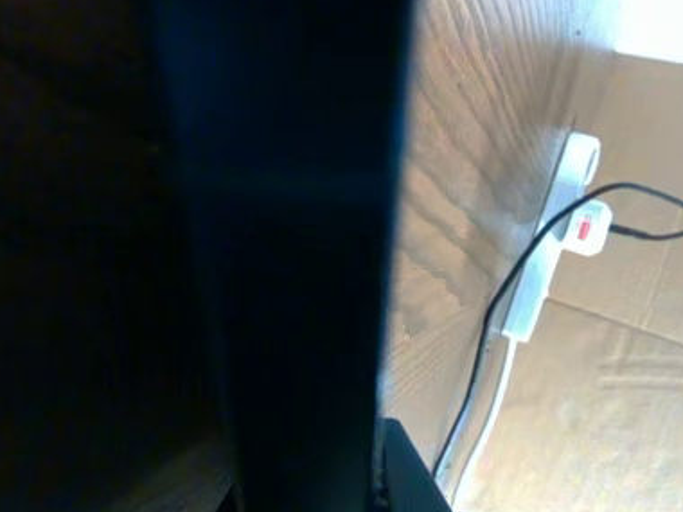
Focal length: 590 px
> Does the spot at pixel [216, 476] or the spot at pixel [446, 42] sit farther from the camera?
spot at pixel [446, 42]
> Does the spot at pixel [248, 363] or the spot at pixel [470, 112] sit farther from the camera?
spot at pixel [470, 112]
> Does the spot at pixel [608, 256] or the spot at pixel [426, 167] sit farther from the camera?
spot at pixel [608, 256]
